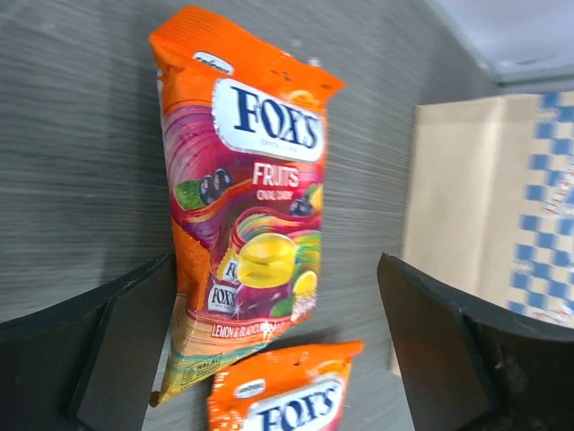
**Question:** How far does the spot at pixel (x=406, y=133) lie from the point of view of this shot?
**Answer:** ~33.2 cm.

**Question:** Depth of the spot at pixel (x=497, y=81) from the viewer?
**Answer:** ~49.5 cm.

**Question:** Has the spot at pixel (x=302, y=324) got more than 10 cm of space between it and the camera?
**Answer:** Yes.

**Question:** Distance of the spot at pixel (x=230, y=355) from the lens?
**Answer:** ~15.9 cm.

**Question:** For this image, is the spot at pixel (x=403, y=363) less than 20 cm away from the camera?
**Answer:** Yes.

